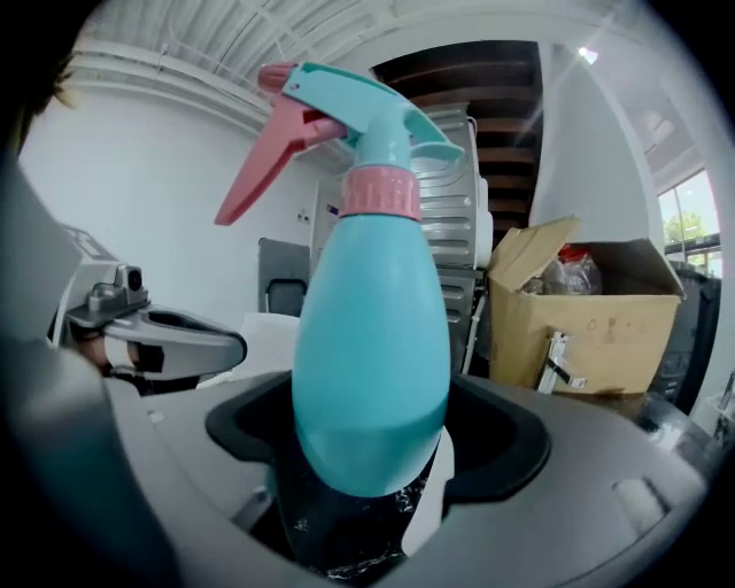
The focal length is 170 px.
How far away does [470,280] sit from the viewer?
596 mm

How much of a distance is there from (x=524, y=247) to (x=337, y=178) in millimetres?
2731

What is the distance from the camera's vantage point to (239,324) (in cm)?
150.8

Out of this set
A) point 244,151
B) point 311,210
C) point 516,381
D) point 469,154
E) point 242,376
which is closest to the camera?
point 516,381

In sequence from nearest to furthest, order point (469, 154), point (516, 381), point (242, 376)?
1. point (516, 381)
2. point (469, 154)
3. point (242, 376)

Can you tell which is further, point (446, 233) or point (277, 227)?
point (277, 227)

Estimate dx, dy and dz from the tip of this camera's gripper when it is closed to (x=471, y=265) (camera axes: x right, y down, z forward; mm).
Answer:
(388, -146, 484)

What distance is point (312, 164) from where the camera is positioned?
2.003m

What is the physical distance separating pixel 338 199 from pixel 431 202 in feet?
7.447

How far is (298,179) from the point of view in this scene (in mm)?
1872

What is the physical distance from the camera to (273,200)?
65.71 inches

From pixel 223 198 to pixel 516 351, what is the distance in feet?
7.197

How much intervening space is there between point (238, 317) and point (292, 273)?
72.9cm

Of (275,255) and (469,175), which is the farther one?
(275,255)

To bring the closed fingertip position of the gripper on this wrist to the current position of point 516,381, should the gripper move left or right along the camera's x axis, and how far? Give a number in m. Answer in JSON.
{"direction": "right", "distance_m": 0.392}

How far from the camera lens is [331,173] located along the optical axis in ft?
7.534

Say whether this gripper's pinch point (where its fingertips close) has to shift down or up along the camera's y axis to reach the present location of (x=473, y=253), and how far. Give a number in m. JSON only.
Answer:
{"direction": "up", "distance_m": 0.193}

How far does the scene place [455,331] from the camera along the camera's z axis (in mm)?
628

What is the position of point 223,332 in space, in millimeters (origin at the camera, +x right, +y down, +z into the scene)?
(-110, 32, 106)

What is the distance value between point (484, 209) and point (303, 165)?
2237 mm

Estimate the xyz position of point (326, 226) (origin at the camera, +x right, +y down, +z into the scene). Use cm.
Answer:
(-62.4, -93.1, 240.0)

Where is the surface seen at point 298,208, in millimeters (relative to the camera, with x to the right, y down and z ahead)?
(-892, -1026, 1954)

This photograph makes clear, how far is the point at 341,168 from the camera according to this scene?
2384 mm

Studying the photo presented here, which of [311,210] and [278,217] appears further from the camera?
[311,210]

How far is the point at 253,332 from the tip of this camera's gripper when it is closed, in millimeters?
852

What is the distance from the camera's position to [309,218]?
2.132 metres

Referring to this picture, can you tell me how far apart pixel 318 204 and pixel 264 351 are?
6.964 feet
